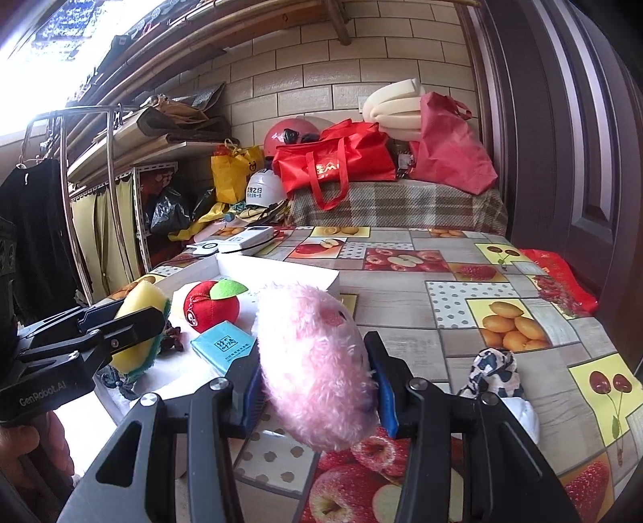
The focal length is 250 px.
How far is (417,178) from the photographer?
0.752 m

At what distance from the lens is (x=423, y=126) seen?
0.621 metres

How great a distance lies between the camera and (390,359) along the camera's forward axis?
9.0 centimetres

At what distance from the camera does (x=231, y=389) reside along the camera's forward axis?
76mm

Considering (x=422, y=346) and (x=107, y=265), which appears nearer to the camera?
(x=422, y=346)

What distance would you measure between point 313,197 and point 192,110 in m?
0.725

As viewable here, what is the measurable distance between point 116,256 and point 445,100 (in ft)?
5.630

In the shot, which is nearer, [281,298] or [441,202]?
[281,298]

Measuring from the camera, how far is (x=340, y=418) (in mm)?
70

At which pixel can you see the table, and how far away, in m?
[402, 314], 0.302 m

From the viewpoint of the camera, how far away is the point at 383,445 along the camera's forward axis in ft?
0.473

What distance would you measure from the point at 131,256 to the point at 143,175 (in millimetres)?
400

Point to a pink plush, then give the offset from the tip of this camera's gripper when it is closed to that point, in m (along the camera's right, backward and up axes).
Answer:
(318, 362), offset (-0.001, 0.052, 0.007)

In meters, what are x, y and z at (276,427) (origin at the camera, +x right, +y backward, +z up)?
(-0.033, -0.167, -0.122)

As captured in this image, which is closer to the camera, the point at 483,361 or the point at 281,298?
the point at 281,298

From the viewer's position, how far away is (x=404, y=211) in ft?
2.429

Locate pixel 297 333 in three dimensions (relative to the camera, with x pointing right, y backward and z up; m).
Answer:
(-0.007, -0.085, -0.021)

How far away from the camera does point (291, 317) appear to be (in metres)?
0.089

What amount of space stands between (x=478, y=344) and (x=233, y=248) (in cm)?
47.4
